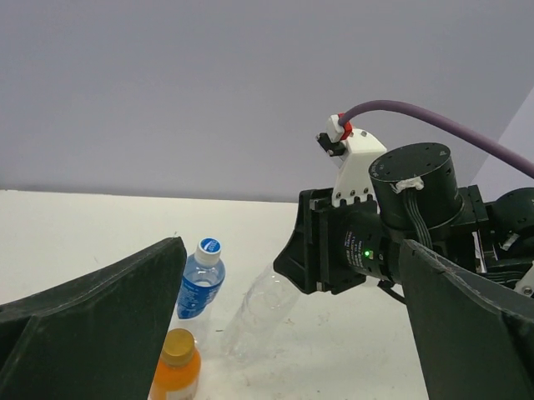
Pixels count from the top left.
Does the right half of the photo contain more or less of the gold cap located at <178, 345> than the left half?
A. less B. more
A
To measure how far the small orange bottle located at <183, 372> is from the gripper, holding the tape's zero end at the gripper, which way would the tape run as seen from the camera, right or left?
A. right B. left
B
